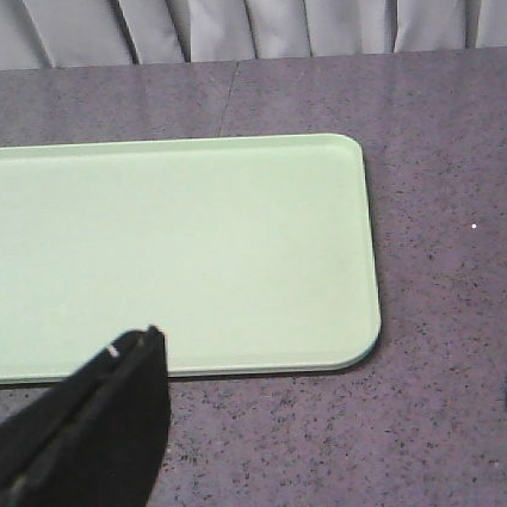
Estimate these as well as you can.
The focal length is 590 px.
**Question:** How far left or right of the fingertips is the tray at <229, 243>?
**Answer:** Left by 79 mm.

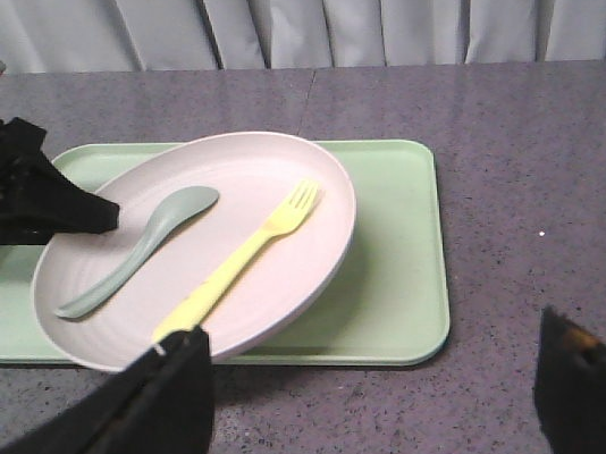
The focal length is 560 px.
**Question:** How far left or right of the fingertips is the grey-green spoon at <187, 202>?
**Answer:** Left by 154 mm.

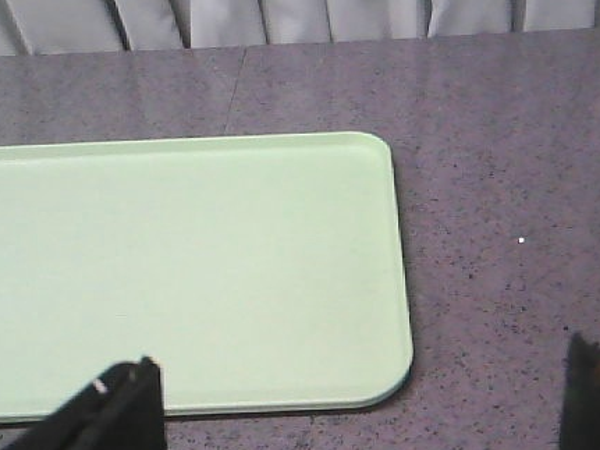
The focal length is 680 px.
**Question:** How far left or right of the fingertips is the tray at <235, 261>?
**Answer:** Left by 79 mm.

